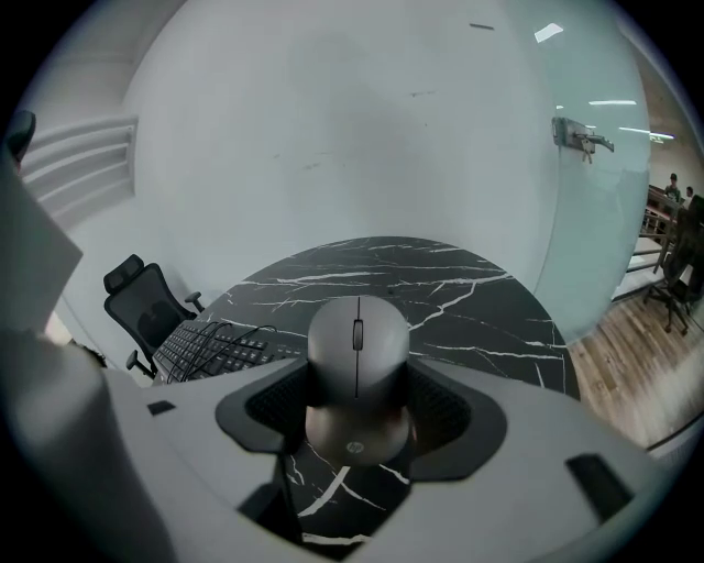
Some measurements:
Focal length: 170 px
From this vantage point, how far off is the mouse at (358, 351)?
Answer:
9.2 centimeters
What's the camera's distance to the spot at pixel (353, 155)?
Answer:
43.0 centimeters
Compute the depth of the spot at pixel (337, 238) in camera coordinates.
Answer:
57.8 centimeters
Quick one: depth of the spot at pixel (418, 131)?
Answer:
35.7 centimeters
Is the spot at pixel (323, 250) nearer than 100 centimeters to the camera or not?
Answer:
yes
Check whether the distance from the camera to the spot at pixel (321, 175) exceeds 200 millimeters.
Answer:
yes
